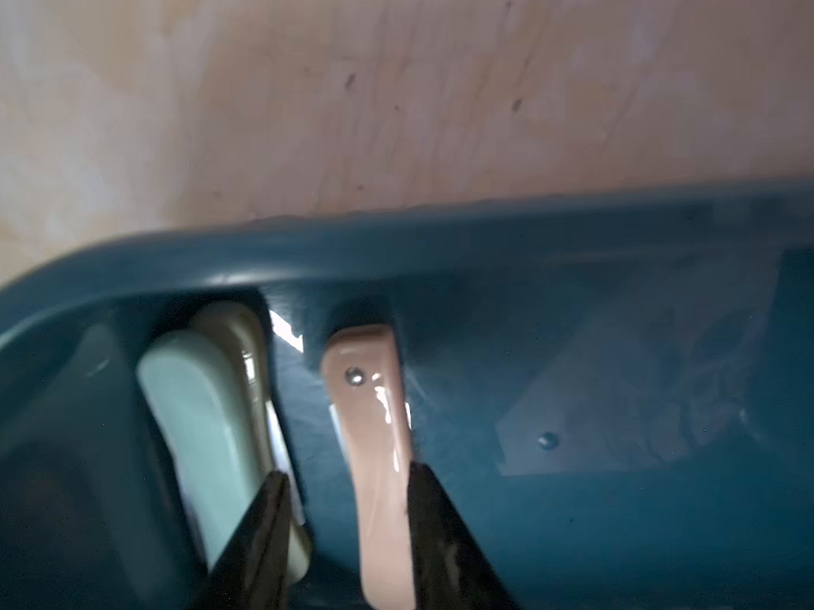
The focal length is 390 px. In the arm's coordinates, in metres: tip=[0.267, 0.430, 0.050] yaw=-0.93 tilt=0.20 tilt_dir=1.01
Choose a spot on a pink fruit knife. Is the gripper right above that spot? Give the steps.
Pink fruit knife: pixel (373, 444)
Where the gripper would land: (358, 448)
Offset right in the picture ≈ 0.005 m
Offset up in the picture ≈ 0.001 m
Picture right, in the arm's axes = (cos(yaw), sin(yaw)) = (cos(-0.93), sin(-0.93)) = (0.598, -0.802)
Picture up, in the arm's axes = (-sin(yaw), cos(yaw)) = (0.802, 0.598)
Move = offset right * picture right + offset up * picture up = 0.005 * (0.598, -0.802) + 0.001 * (0.802, 0.598) = (0.004, -0.003) m
Target = tip + move = (0.267, 0.430) + (0.004, -0.003) = (0.271, 0.427) m
Length of the move = sqrt(0.004^2 + (-0.003)^2) = 0.005 m
Lined up (within 0.02 m)? 0.005 < 0.02, so yes
